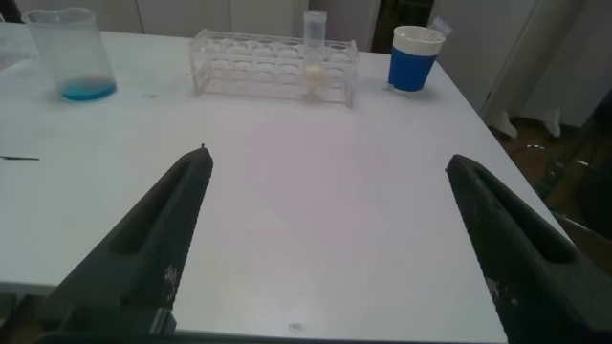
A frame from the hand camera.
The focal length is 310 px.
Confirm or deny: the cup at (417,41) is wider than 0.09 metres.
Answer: no
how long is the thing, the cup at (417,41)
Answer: 0.101 metres
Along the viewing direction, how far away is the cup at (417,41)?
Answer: 0.451 metres
